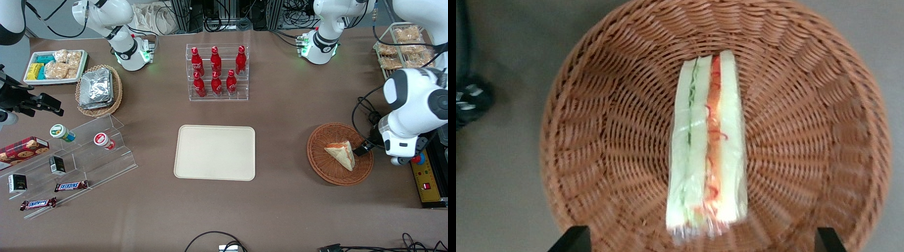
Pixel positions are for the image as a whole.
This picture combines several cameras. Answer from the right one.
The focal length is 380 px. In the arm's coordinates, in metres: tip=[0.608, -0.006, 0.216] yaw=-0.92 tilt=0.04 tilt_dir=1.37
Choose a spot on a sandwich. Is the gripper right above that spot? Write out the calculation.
Sandwich: pixel (704, 149)
Spot straight below the gripper: (721, 161)
Error right in the picture ≈ -0.012 m
Error up in the picture ≈ 0.008 m
Picture right, in the arm's axes = (cos(yaw), sin(yaw)) = (cos(-0.92), sin(-0.92)) = (0.606, -0.796)
Picture up, in the arm's axes = (-sin(yaw), cos(yaw)) = (0.796, 0.606)
Move = error right × picture right + error up × picture up = -0.012 × (0.606, -0.796) + 0.008 × (0.796, 0.606) = (-0.001, 0.014) m
Goal = tip + move = (0.608, -0.006) + (-0.001, 0.014) = (0.607, 0.008) m
Length of the move = √((-0.001)² + 0.014²) = 0.014 m
Lined up (within 0.02 m)? 0.014 < 0.02, so yes
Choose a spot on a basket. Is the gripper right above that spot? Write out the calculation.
Basket: pixel (810, 126)
Spot straight below the gripper: (721, 161)
Error right in the picture ≈ 0.079 m
Error up in the picture ≈ 0.013 m
Picture right, in the arm's axes = (cos(yaw), sin(yaw)) = (cos(-0.92), sin(-0.92)) = (0.606, -0.796)
Picture up, in the arm's axes = (-sin(yaw), cos(yaw)) = (0.796, 0.606)
Move = error right × picture right + error up × picture up = 0.079 × (0.606, -0.796) + 0.013 × (0.796, 0.606) = (0.058, -0.055) m
Goal = tip + move = (0.608, -0.006) + (0.058, -0.055) = (0.666, -0.061) m
Length of the move = √(0.058² + (-0.055)²) = 0.080 m
Lined up (within 0.02 m)? 0.080 ≥ 0.02, so no
